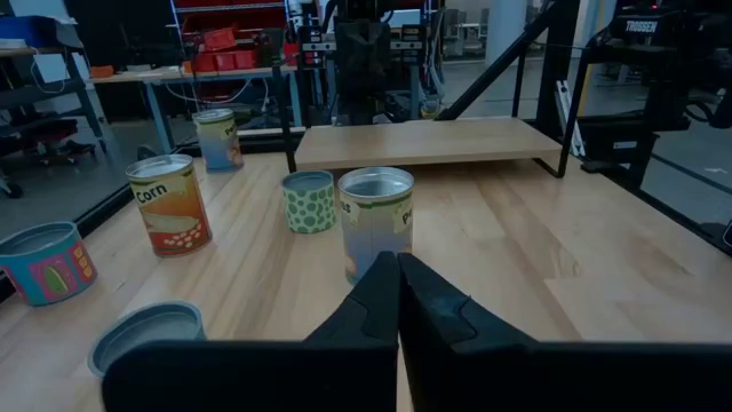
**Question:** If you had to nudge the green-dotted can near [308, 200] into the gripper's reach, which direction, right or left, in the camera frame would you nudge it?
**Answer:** Right

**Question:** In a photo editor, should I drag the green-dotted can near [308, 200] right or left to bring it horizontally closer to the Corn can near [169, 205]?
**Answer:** Left

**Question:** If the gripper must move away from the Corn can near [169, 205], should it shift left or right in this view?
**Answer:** Right

